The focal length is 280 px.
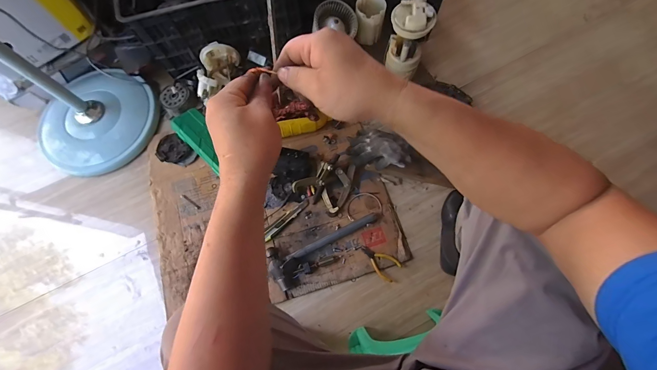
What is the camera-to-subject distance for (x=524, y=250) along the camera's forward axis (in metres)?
0.357

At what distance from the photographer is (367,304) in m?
0.764

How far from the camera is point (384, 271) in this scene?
2.564 ft

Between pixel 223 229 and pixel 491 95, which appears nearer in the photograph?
pixel 223 229

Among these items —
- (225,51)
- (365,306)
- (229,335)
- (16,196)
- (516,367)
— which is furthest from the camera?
(16,196)

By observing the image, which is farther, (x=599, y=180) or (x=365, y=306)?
(x=365, y=306)

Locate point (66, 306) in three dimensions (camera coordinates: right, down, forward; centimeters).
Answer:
(-76.6, 35.4, 82.5)

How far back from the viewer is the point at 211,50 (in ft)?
2.869

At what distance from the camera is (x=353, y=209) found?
2.764ft

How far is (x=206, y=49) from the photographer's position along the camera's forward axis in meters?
0.879

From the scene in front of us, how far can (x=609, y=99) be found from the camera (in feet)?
3.023

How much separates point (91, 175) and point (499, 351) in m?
1.163

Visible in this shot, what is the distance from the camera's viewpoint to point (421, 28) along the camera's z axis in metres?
0.777

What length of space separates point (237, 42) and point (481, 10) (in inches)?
34.86

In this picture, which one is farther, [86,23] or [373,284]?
[86,23]

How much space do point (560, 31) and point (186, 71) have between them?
1.320 meters

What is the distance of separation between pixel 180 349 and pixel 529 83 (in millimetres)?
1328

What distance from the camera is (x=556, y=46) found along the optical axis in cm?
100.0

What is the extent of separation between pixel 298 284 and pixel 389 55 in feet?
2.494

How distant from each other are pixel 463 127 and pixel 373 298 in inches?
24.52

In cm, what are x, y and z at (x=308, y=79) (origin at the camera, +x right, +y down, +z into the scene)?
(-1.8, -9.5, 25.4)

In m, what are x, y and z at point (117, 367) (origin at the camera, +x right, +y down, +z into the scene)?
(-0.569, 0.492, 0.763)

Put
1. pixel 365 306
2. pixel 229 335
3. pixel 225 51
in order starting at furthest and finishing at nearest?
pixel 225 51
pixel 365 306
pixel 229 335
